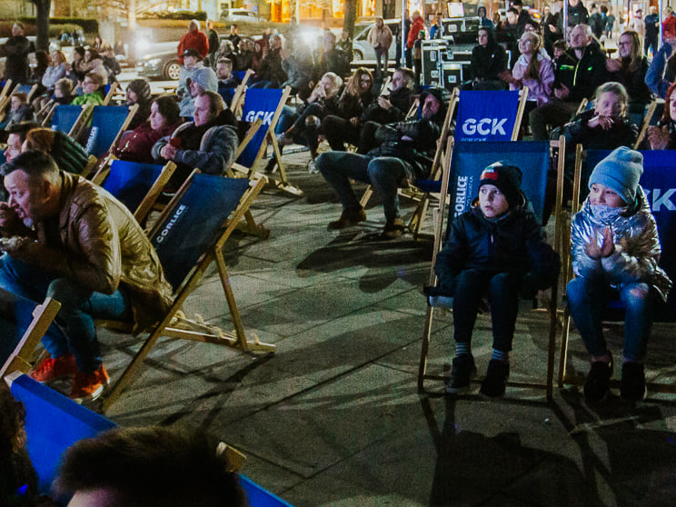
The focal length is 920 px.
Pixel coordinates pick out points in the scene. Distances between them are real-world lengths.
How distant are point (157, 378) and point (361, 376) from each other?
3.14ft

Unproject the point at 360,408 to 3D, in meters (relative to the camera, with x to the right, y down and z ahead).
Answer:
(0.08, 0.65, 4.01)

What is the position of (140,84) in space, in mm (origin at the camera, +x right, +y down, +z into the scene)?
(-2223, -1892, 10023)

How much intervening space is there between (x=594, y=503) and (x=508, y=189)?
1.45m

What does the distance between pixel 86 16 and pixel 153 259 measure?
114 feet

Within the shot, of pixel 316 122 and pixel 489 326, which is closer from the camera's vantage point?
pixel 489 326

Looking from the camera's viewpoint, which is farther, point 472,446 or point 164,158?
point 164,158

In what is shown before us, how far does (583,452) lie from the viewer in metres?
3.62

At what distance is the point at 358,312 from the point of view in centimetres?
530

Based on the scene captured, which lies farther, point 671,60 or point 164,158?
point 671,60

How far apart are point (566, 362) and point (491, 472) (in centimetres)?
90

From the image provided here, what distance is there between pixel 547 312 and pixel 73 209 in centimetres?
266

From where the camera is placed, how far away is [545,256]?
163 inches

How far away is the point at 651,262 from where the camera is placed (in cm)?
412

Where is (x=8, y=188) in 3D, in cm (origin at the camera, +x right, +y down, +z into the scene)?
(-136, -27, 368)

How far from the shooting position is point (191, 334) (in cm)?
486

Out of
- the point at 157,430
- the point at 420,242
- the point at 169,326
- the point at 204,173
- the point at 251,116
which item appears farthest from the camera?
the point at 251,116

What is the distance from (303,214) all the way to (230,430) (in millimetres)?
4162

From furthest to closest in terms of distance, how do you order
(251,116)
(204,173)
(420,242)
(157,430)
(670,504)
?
(251,116) → (420,242) → (204,173) → (670,504) → (157,430)

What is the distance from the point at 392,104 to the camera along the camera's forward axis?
800 cm

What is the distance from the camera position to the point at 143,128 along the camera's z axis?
7.26 m

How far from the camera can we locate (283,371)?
175 inches

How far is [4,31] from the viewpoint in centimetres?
3391
